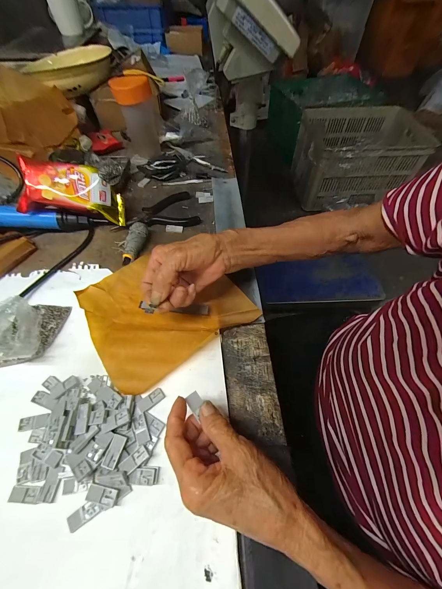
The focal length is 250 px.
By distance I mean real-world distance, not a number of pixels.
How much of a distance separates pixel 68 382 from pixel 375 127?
6.910 feet

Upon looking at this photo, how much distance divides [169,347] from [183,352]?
1.8 centimetres

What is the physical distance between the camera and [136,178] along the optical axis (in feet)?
1.789

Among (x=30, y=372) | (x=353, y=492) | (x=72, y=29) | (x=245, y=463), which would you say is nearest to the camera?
(x=245, y=463)

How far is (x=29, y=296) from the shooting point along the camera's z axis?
0.358 meters

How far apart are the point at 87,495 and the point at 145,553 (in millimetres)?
70

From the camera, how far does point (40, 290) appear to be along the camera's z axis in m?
0.364

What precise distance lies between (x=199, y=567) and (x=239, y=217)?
1.490ft

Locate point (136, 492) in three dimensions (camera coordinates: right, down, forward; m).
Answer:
(-0.080, 0.187, 0.233)

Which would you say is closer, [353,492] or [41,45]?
[353,492]

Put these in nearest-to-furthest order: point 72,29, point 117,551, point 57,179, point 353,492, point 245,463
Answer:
point 245,463 → point 117,551 → point 353,492 → point 57,179 → point 72,29

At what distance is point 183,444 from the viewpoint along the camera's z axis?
19.4 centimetres

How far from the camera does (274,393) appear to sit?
0.283 m

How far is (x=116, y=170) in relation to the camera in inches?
19.92

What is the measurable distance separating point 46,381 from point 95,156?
438 mm

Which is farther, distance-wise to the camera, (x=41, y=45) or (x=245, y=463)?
(x=41, y=45)

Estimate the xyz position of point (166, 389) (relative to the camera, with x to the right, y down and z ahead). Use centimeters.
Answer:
(-6.2, 10.7, 27.9)

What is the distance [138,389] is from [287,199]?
1420 mm

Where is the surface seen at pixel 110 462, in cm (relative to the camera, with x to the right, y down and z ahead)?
(-10.5, 15.9, 23.5)

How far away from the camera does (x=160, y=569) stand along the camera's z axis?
20.5 centimetres

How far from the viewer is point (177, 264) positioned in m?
0.255

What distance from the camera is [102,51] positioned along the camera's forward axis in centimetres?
65.4

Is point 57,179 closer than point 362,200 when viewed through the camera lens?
Yes
